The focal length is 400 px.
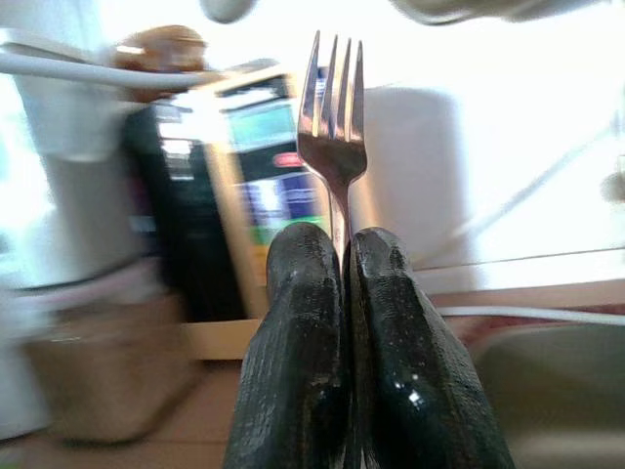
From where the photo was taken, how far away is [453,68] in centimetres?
45.6

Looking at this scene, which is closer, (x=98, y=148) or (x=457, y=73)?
(x=98, y=148)

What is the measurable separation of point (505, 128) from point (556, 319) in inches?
8.52

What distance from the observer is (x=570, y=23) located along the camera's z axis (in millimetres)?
420

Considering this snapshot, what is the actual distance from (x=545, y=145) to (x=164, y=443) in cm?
49.0

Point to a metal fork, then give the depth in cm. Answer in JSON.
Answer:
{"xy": [333, 153], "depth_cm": 13.3}

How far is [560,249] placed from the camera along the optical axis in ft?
1.535

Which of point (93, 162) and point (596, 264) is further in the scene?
point (596, 264)

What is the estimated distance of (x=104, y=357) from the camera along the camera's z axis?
0.315 m

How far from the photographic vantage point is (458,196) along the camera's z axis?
48.3cm

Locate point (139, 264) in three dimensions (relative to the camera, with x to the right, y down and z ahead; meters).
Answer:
(-0.165, 0.029, 0.367)

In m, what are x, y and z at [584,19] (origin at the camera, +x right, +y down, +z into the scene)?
(0.282, -0.226, 0.417)

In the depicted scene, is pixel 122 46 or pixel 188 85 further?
pixel 122 46

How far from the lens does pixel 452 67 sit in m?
0.456

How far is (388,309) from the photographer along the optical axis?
0.066 meters

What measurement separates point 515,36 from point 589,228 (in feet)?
0.763

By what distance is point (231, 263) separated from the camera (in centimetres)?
38.5

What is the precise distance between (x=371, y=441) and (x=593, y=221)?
1.638ft
